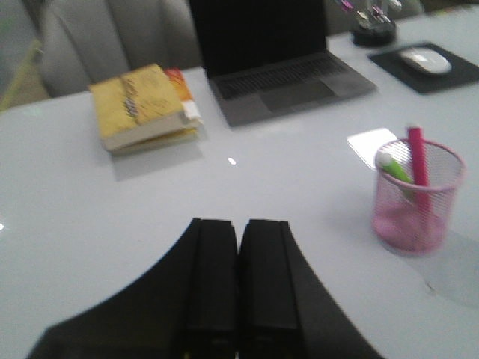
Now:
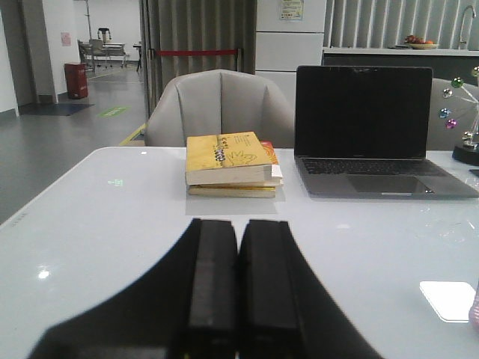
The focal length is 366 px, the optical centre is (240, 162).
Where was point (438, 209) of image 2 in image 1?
[342, 112]
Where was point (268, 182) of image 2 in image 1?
[187, 126]
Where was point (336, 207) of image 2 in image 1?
[255, 134]
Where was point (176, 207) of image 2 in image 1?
[104, 174]
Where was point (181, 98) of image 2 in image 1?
[67, 26]
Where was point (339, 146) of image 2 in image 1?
[248, 59]
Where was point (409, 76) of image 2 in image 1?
out of view
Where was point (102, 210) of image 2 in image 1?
[28, 198]
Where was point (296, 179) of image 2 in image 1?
[213, 109]
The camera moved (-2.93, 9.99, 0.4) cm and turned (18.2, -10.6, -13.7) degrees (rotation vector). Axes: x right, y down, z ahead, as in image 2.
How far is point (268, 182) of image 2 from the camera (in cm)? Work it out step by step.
In image 1: (187, 126)
Lens distortion: small
With the camera's turn undone = (187, 126) rotated by (-18.2, 10.6, 13.7) degrees = (251, 239)
Shift in y = 239 − 182 = 57 px
Pixels from centre = 239 − 162 = 77 px
Depth = (focal length × move down − pixels from centre × move ahead) / shift = (366 × 9.99 − 77 × 0.4) / 57 = (3656.34 − 30.8) / 57 = 3625.54 / 57 = 63.6 cm
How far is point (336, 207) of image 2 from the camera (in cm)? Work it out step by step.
In image 1: (255, 134)
Lens distortion: small
With the camera's turn undone = (255, 134) rotated by (-18.2, 10.6, 13.7) degrees = (318, 265)
Shift in y = 265 − 207 = 58 px
Pixels from centre = 265 − 162 = 103 px
Depth = (focal length × move down − pixels from centre × move ahead) / shift = (366 × 9.99 − 103 × 0.4) / 58 = (3656.34 − 41.2) / 58 = 3615.14 / 58 = 62.3 cm
